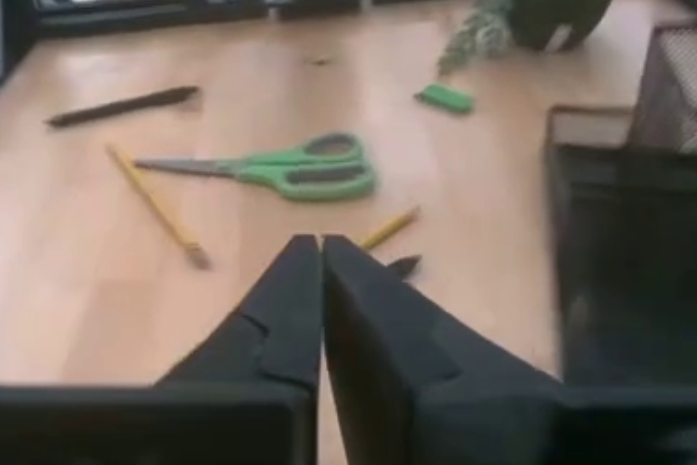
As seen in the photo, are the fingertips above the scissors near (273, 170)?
no
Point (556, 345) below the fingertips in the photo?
yes
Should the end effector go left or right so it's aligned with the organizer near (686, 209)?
right
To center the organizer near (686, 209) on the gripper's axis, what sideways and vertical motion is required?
21.7 cm to the right, 7.7 cm down
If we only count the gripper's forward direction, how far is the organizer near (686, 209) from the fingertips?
about 20.0 cm
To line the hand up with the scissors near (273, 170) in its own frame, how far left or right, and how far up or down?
0.4 cm to the left, 10.2 cm down
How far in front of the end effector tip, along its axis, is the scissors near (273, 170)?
about 32.5 cm
